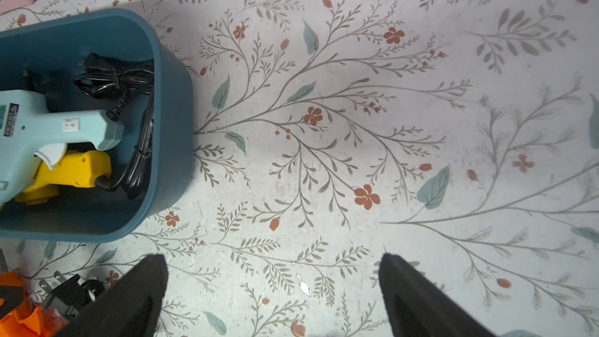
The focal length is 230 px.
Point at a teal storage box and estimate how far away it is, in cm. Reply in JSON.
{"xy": [18, 47], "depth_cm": 22.4}
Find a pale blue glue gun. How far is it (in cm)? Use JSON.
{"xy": [30, 135], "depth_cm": 20.9}
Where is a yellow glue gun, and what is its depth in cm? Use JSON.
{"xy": [78, 169], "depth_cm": 21.8}
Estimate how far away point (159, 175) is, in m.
0.161
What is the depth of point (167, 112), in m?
0.171
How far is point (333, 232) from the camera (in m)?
0.193
